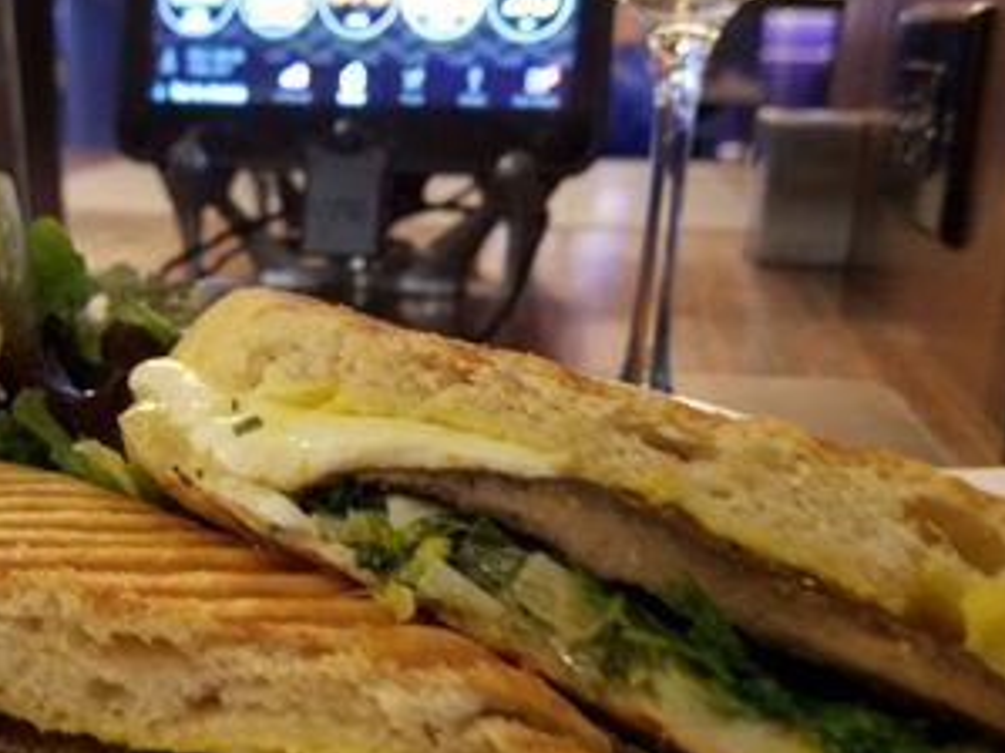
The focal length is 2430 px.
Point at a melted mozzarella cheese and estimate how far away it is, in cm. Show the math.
Pixel: (310, 435)
Opposite edges: (139, 405), (552, 472)
Apparent size = √((552 - 139)² + (472 - 405)²) = 418 px
Physical size ≈ 5.3 cm
Depth = focal length × physical size / apparent size = 2430 × 5.3 / 418 = 30.8 cm
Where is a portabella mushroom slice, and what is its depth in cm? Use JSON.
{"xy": [744, 593], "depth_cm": 27.3}
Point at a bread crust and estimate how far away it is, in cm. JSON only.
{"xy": [112, 630], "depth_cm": 26.2}
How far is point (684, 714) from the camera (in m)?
0.266
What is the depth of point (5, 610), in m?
0.264
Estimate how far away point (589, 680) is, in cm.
27.3
